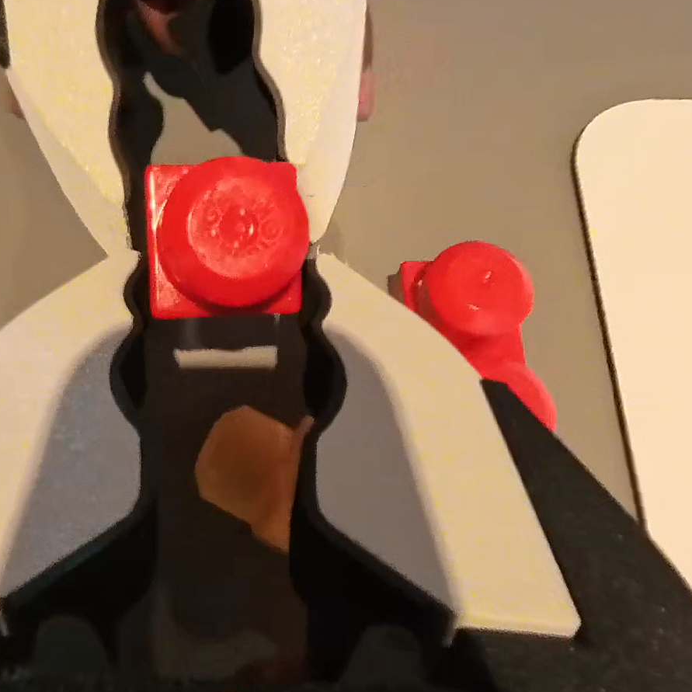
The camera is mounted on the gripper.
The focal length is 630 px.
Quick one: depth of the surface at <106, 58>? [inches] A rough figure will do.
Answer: About 5in.
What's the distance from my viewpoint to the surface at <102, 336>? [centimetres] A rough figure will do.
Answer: Somewhere near 9cm.
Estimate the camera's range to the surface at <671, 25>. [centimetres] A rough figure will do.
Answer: 26cm, roughly.
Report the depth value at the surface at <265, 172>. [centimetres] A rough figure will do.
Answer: Approximately 11cm.
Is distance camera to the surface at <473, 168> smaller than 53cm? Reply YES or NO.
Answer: YES
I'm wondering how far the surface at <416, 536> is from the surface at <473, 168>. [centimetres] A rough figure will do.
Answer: They're about 18cm apart.
